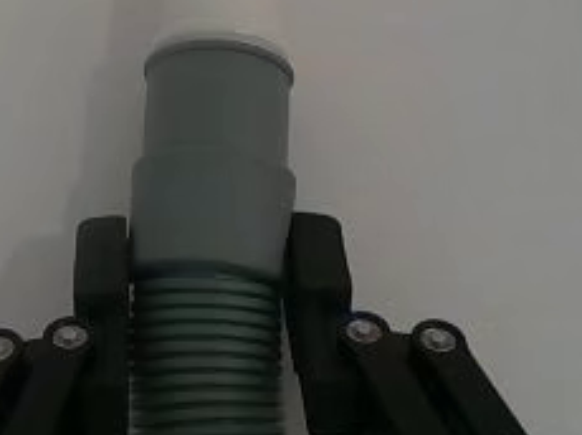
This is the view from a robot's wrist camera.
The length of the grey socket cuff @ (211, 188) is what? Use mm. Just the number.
39
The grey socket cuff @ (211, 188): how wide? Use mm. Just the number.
24
